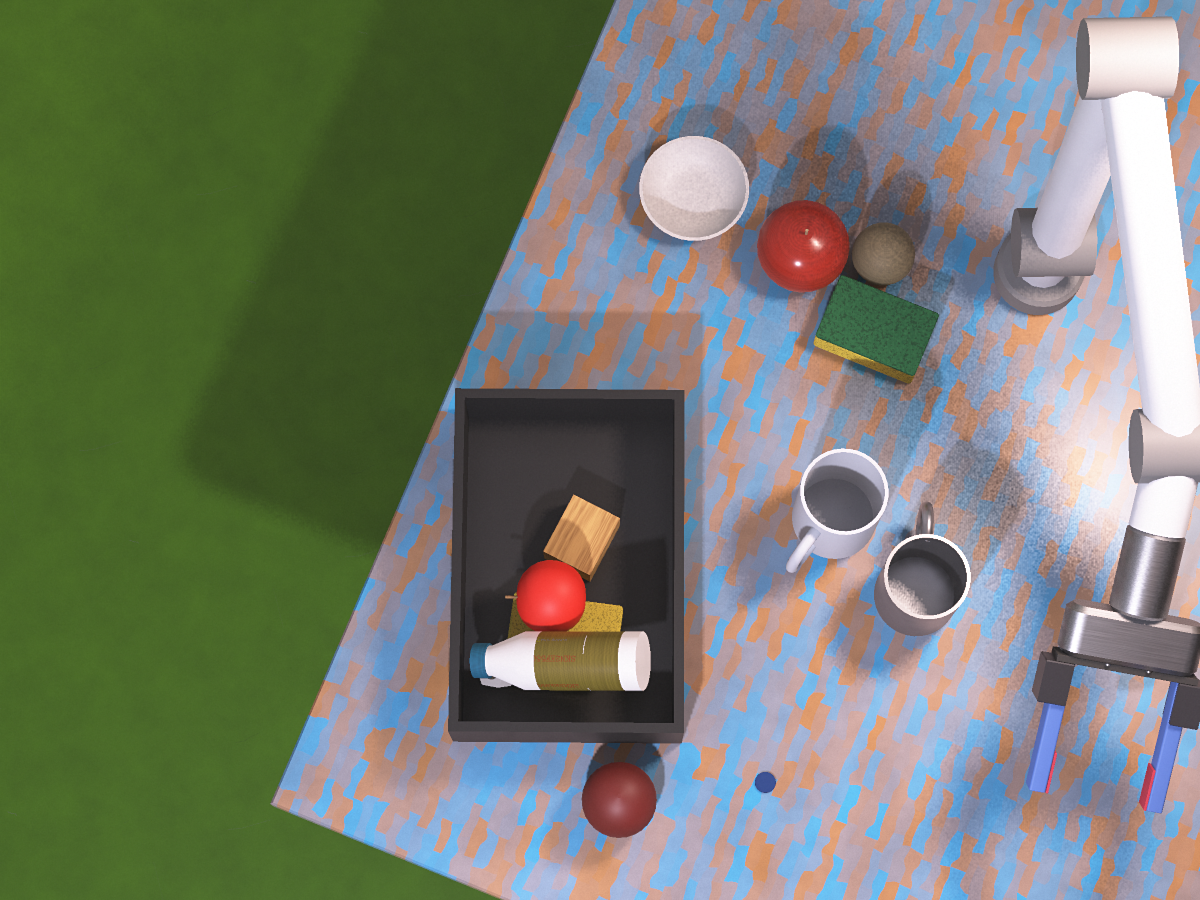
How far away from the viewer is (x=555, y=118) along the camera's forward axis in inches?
134.39

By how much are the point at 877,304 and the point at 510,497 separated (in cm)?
37.0

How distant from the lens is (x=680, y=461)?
2.355 meters

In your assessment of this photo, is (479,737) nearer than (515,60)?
Yes

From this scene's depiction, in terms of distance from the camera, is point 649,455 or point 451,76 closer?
point 649,455

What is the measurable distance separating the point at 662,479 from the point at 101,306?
1171 mm

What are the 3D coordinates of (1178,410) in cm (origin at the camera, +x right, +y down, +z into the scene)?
(45.4, -3.1, 212.9)

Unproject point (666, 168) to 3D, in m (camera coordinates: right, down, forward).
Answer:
(0.061, -0.257, 2.483)

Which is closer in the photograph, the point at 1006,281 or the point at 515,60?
the point at 1006,281

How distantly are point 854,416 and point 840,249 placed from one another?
15.2cm

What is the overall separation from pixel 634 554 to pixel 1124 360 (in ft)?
1.565

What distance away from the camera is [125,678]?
325.8cm

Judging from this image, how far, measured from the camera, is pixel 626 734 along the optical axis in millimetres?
2315

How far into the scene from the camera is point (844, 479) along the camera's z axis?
242.0cm

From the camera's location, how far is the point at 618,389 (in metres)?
2.369

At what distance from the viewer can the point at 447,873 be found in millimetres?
2351

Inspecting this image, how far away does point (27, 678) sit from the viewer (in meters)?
3.258

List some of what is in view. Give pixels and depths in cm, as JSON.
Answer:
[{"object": "ball", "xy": [619, 799], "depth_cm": 230.0}, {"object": "sponge", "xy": [875, 329], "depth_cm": 242.2}]
